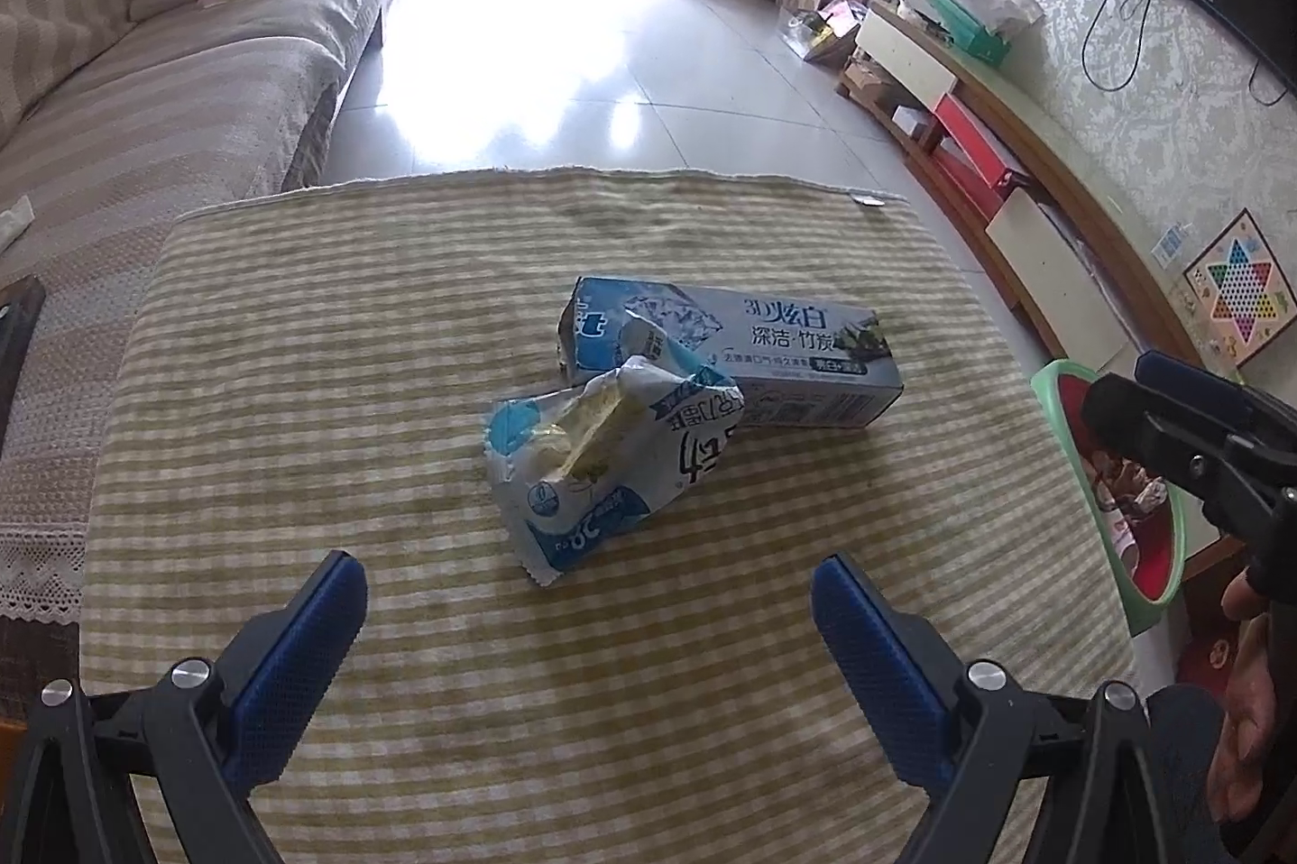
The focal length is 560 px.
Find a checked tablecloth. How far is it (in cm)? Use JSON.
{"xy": [501, 701], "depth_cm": 16.4}
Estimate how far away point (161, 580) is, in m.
0.158
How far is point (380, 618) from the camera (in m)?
0.171
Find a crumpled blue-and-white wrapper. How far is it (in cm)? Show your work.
Position in the image: (609, 466)
Endpoints: (500, 509), (712, 368)
Span in pixels = sqrt((712 - 500)^2 + (509 - 368)^2) = 255 px
Real span: about 8.8 cm
Depth = focal length * real span / span in pixels = 560 * 8.8 / 255 = 19.3 cm
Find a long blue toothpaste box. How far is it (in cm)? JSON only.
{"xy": [735, 358], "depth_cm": 20.8}
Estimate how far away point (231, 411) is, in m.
0.202
